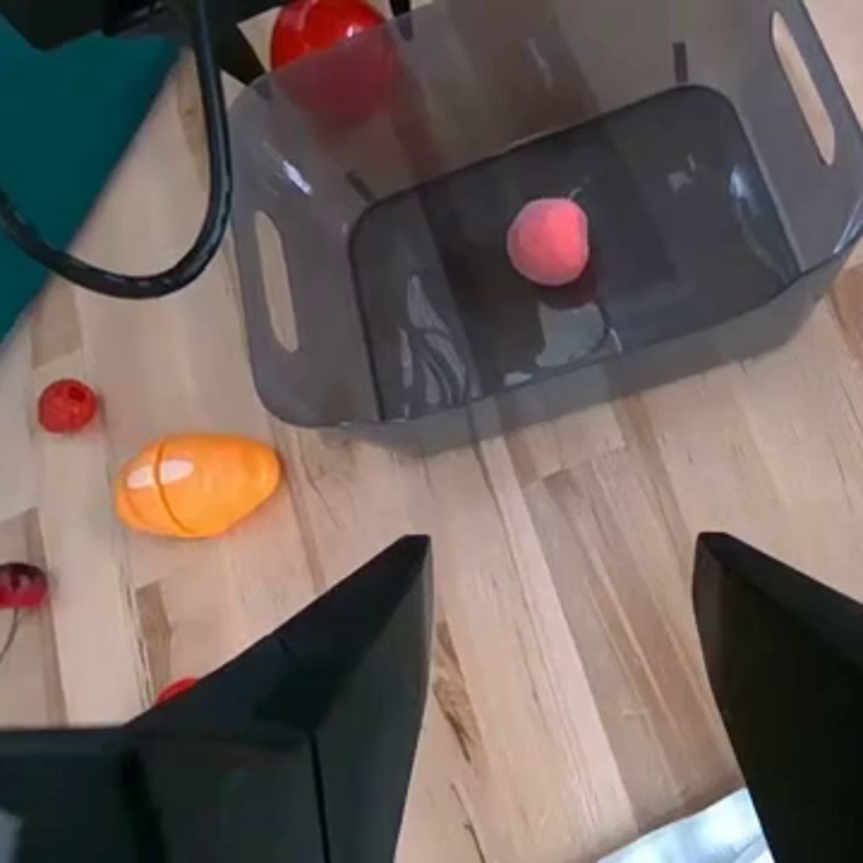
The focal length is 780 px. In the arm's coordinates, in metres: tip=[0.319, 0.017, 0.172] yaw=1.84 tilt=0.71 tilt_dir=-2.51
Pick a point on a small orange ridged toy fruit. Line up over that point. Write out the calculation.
Small orange ridged toy fruit: at (200, 480)
Where the gripper would land: (680, 627)
Offset right in the picture ≈ -0.180 m
Offset up in the picture ≈ 0.058 m
Picture right, in the arm's axes = (cos(yaw), sin(yaw)) = (cos(1.84), sin(1.84)) = (-0.266, 0.964)
Picture up, in the arm's axes = (-sin(yaw), cos(yaw)) = (-0.964, -0.266)
Move = offset right × picture right + offset up × picture up = -0.180 × (-0.266, 0.964) + 0.058 × (-0.964, -0.266) = (-0.008, -0.189) m
Target = tip + move = (0.319, 0.017) + (-0.008, -0.189) = (0.311, -0.172) m
Length of the move = √((-0.008)² + (-0.189)²) = 0.189 m
Lined up to begin with (within 0.02 m)? 0.189 ≥ 0.02, so no
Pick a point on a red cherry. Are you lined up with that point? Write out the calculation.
Red cherry: at (65, 406)
Where the gripper would land: (680, 627)
Offset right in the picture ≈ -0.264 m
Offset up in the picture ≈ 0.100 m
Picture right, in the arm's axes = (cos(yaw), sin(yaw)) = (cos(1.84), sin(1.84)) = (-0.266, 0.964)
Picture up, in the arm's axes = (-sin(yaw), cos(yaw)) = (-0.964, -0.266)
Move = offset right × picture right + offset up × picture up = -0.264 × (-0.266, 0.964) + 0.100 × (-0.964, -0.266) = (-0.026, -0.281) m
Target = tip + move = (0.319, 0.017) + (-0.026, -0.281) = (0.293, -0.264) m
Length of the move = √((-0.026)² + (-0.281)²) = 0.282 m
Lined up (within 0.02 m)? 0.282 ≥ 0.02, so no
